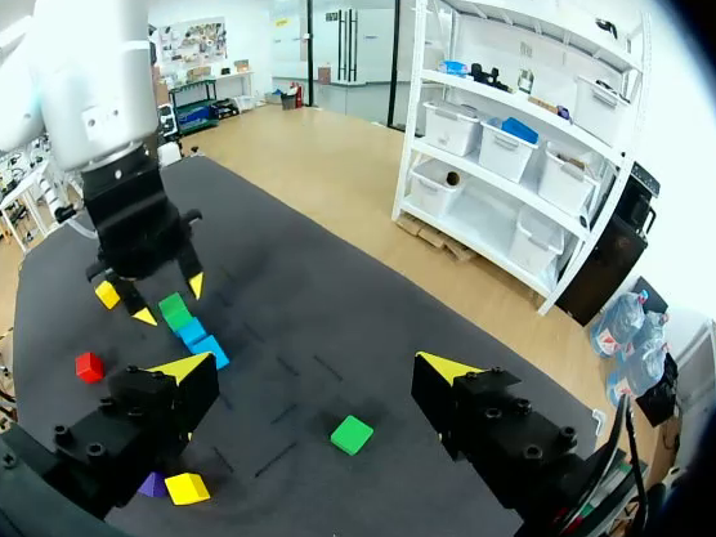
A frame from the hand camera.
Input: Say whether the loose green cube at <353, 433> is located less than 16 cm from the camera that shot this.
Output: no
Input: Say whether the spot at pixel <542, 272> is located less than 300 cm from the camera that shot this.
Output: yes
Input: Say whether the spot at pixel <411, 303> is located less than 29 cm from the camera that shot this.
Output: no
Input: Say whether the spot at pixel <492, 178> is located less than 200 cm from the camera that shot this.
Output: yes
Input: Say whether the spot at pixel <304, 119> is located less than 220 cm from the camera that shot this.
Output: no
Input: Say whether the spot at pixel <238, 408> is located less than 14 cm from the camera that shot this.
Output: no
